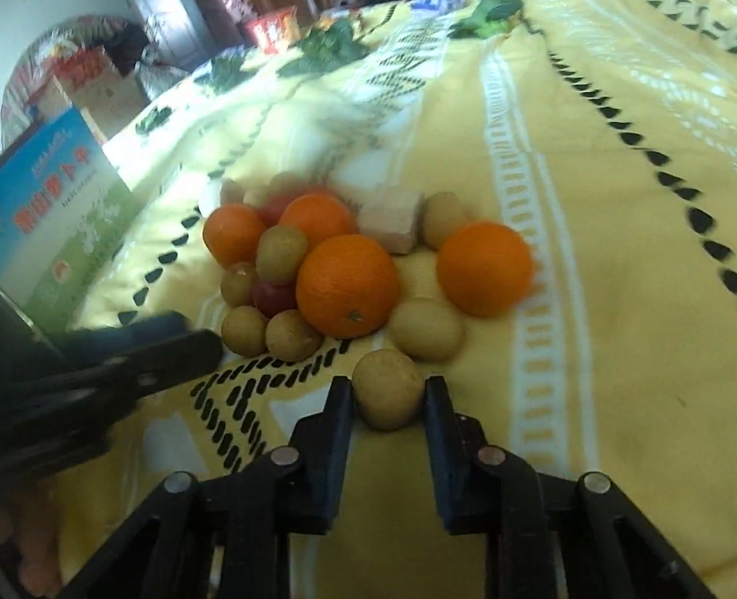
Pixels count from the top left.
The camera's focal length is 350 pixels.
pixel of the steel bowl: not in this picture
